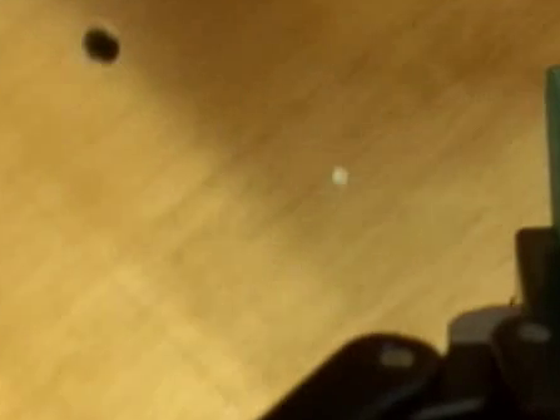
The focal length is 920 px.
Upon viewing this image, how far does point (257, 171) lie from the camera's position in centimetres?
25.4

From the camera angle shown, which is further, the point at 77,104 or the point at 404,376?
the point at 77,104

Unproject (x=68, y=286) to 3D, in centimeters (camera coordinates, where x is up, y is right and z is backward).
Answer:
(-2.1, -5.5, -26.6)

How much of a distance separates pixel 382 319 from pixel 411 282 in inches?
0.53

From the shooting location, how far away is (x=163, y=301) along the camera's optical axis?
0.265m

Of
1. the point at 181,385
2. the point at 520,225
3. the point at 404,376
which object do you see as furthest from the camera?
the point at 181,385

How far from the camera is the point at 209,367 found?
0.880 ft

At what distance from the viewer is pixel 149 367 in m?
0.270

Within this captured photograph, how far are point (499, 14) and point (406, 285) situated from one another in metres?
0.079

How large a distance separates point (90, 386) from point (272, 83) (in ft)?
0.325

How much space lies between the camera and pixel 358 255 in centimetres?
25.7

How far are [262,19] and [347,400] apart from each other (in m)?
0.153

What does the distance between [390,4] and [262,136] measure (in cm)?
4.9

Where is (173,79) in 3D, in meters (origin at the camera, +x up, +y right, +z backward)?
(0.034, -0.026, -0.251)

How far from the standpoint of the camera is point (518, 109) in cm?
24.3

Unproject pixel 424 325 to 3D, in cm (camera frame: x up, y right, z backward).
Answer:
(-3.3, 4.1, -25.9)

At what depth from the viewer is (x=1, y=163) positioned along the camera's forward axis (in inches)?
10.26

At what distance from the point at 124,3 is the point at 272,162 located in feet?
0.177

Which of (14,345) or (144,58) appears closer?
(144,58)

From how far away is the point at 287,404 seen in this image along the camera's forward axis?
0.368ft

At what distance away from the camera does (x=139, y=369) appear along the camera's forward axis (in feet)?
0.886

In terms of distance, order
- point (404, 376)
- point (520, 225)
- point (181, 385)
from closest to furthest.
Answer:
1. point (404, 376)
2. point (520, 225)
3. point (181, 385)

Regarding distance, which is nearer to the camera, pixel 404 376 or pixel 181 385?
pixel 404 376
